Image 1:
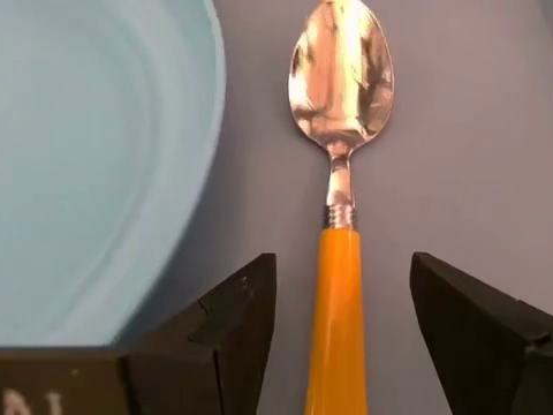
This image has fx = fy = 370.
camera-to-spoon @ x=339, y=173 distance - 135 mm
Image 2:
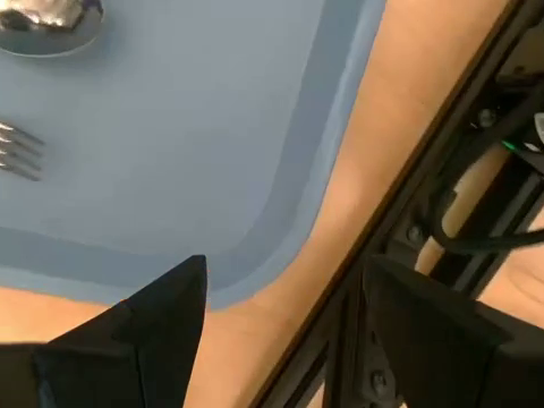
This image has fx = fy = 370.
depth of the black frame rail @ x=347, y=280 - 201 mm
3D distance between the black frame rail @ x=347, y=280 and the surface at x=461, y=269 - 66 mm
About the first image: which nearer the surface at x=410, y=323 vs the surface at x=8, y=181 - The surface at x=410, y=323
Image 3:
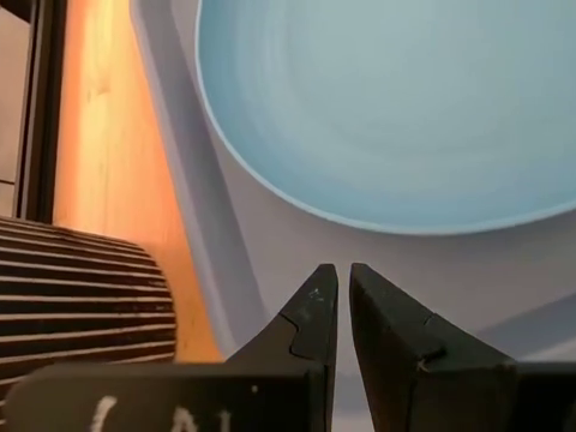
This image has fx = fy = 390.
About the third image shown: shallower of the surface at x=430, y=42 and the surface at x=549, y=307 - The surface at x=549, y=307
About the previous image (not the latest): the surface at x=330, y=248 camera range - 210 mm
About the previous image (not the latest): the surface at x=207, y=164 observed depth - 171 mm
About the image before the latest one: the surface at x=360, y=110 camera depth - 200 mm
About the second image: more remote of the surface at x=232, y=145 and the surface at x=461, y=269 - The surface at x=461, y=269
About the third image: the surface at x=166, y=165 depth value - 255 mm
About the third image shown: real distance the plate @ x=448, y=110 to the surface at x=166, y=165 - 173 mm
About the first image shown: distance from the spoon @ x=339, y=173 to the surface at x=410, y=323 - 57 mm
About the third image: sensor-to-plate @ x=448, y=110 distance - 172 mm
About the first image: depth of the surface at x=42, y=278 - 125 mm
